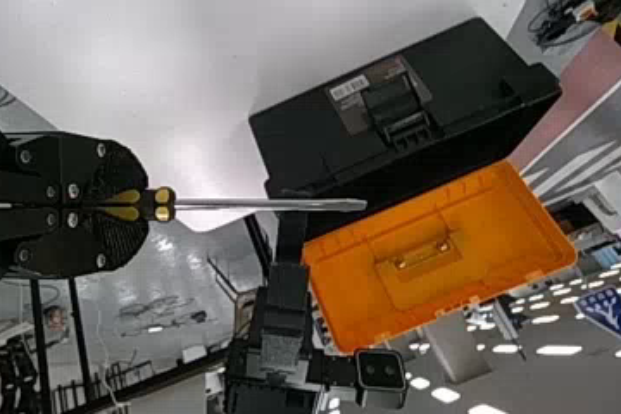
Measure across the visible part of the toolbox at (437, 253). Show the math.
Physical size ≈ 35.9 cm
Endpoints: (320, 303), (544, 209)
Size in pixels = √((544 - 320)² + (303 - 209)²) = 243 px
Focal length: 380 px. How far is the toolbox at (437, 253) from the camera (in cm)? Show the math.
Depth = focal length · physical size / size in pixels = 380 · 35.9 / 243 = 56.1 cm
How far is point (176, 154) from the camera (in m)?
0.522
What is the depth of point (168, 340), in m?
5.944
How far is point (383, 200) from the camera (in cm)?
57.9
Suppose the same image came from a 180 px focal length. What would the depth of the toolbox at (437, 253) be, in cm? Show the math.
Depth = focal length · physical size / size in pixels = 180 · 35.9 / 243 = 26.6 cm
